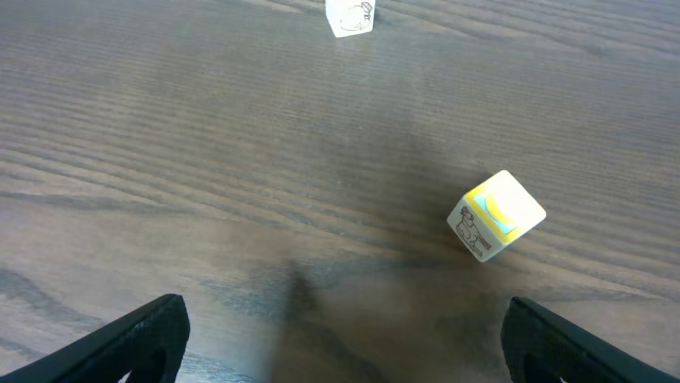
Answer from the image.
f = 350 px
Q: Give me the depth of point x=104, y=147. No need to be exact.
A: From the viewpoint of this photo, point x=104, y=147 is 21 cm away.
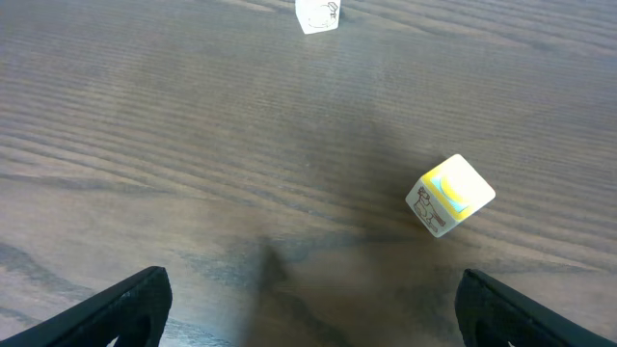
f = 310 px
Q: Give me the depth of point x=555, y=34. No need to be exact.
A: From the viewpoint of this photo, point x=555, y=34 is 27 cm away.
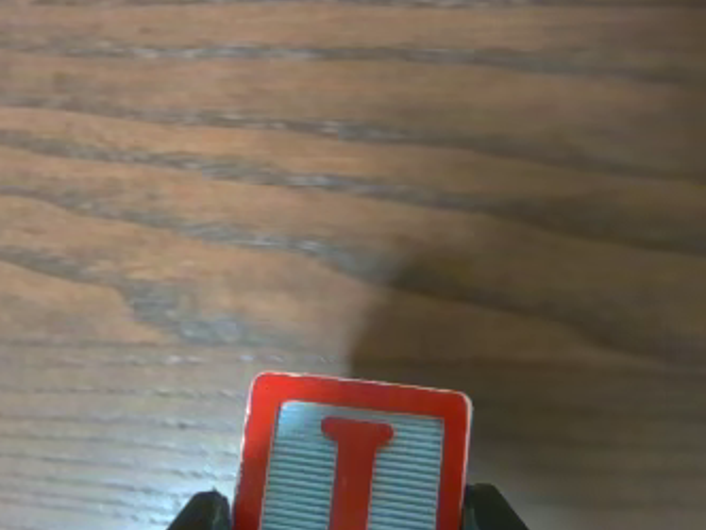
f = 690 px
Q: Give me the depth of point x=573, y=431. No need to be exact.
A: From the viewpoint of this photo, point x=573, y=431 is 13 cm away.
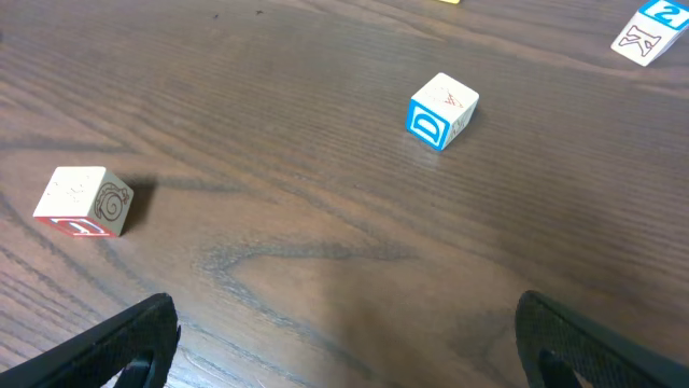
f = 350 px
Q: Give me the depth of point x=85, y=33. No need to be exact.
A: From the viewpoint of this photo, point x=85, y=33 is 30 cm away.
